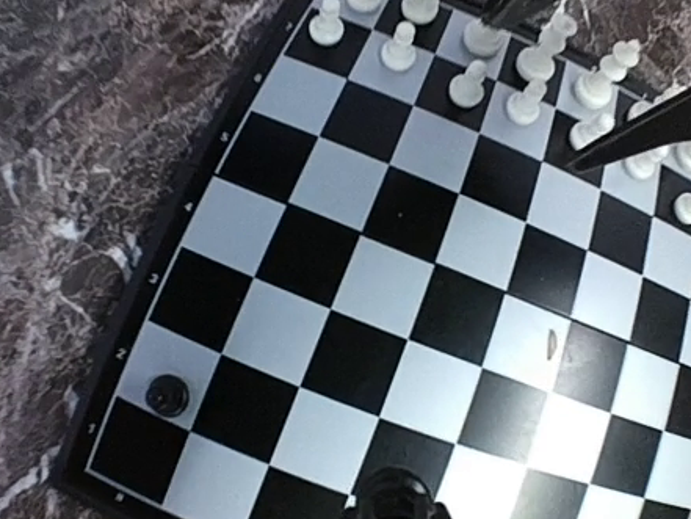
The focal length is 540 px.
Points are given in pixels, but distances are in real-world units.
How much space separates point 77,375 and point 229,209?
9.6 centimetres

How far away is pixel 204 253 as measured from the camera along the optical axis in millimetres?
205

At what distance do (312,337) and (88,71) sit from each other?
6.77 inches

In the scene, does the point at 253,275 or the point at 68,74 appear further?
the point at 68,74

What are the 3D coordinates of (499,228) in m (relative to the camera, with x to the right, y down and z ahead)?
(0.064, -0.013, 0.218)

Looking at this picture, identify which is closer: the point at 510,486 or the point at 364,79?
the point at 510,486

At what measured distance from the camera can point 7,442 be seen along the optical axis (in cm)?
19.3

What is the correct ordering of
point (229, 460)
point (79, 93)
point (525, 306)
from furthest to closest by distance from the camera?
point (79, 93)
point (525, 306)
point (229, 460)

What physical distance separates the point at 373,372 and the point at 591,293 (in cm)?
10.0

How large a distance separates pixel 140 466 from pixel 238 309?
0.235ft

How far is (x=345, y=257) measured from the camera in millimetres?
209

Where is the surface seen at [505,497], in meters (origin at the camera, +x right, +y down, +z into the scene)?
(0.061, 0.094, 0.191)

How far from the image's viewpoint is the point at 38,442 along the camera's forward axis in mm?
195

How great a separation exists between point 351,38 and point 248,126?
6.5cm

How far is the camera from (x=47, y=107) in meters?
0.230

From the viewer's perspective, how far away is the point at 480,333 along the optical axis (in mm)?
206

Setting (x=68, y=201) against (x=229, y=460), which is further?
(x=68, y=201)

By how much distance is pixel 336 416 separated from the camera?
0.636ft

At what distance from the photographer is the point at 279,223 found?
210 mm

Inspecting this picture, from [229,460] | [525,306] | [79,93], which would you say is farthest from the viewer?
[79,93]

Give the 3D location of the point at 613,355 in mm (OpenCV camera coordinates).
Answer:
(114, 42, 209)

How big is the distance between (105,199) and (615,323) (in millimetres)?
230

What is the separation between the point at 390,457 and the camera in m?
0.192
